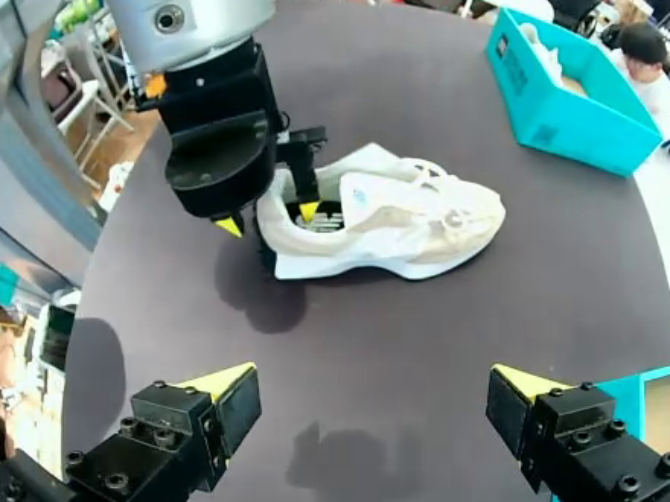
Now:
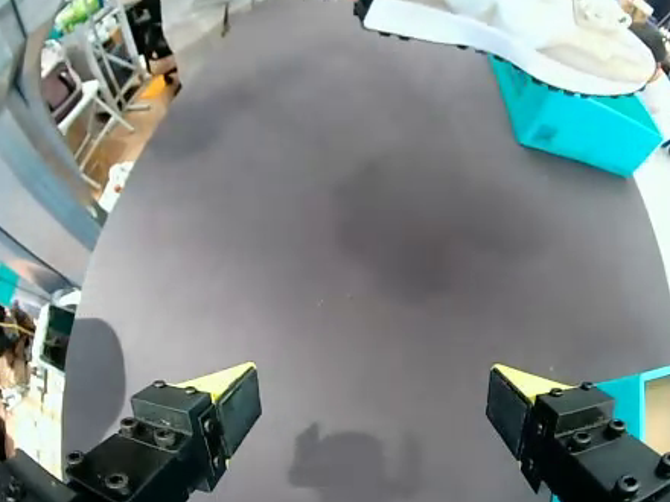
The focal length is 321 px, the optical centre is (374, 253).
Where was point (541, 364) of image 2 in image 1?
[541, 364]
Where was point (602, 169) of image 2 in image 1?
[602, 169]
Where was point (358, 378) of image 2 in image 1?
[358, 378]
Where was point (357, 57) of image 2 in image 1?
[357, 57]
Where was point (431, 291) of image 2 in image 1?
[431, 291]
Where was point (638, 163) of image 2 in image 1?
[638, 163]
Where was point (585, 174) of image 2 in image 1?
[585, 174]
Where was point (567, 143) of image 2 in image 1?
[566, 143]
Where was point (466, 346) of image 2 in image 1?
[466, 346]
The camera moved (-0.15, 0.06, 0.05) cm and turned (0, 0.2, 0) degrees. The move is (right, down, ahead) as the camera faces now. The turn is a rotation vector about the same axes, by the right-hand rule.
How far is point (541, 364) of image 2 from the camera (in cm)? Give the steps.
Match in image 1: (541, 364)
Lens distortion: too large to triangulate
Depth by eye ≈ 34.2 cm
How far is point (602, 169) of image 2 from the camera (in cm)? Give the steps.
Match in image 1: (602, 169)
Lens distortion: too large to triangulate
Depth by eye ≈ 52.0 cm
